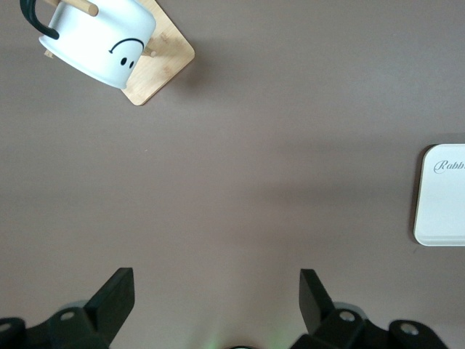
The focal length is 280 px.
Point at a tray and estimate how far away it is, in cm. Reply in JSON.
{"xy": [443, 196], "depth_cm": 58.2}
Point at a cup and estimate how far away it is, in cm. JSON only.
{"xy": [98, 36], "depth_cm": 25.8}
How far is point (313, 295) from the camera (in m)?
0.123
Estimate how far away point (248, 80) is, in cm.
54.9
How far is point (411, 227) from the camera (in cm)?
60.5
